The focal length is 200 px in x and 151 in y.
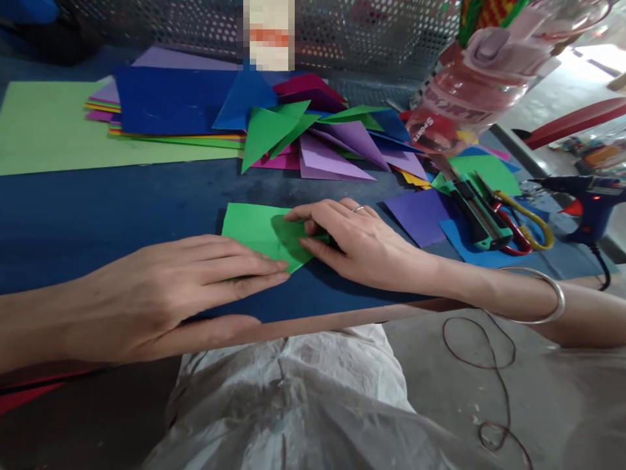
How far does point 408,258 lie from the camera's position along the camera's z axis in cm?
16.0

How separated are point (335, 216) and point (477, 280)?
13.1 cm

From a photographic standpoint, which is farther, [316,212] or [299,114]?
[299,114]

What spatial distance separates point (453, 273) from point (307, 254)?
12.8 cm

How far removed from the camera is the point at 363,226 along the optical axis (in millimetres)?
171

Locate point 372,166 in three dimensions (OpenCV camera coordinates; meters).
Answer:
(0.085, -0.130, 0.288)

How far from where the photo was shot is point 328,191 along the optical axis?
0.254 m

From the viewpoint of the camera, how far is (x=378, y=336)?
0.449 m

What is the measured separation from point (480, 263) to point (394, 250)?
151 millimetres

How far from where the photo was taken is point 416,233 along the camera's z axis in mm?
237

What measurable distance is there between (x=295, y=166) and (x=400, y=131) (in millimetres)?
182

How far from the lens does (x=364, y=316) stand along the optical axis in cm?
18.6

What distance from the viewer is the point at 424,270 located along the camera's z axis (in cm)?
15.8

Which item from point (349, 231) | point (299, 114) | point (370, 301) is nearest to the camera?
point (349, 231)

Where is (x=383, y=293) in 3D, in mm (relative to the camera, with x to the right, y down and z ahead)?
(69, 75, 197)

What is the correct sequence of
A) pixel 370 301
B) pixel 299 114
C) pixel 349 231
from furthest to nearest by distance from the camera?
pixel 299 114
pixel 370 301
pixel 349 231

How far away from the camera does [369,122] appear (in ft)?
0.986

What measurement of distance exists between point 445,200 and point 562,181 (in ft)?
0.573

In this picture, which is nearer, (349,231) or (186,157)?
(349,231)

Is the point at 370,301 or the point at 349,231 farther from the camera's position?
the point at 370,301

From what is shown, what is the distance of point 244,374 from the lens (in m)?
0.314

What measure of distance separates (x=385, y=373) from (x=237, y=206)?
1.359ft

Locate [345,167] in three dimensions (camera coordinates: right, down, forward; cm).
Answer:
(4.3, -11.6, 26.2)
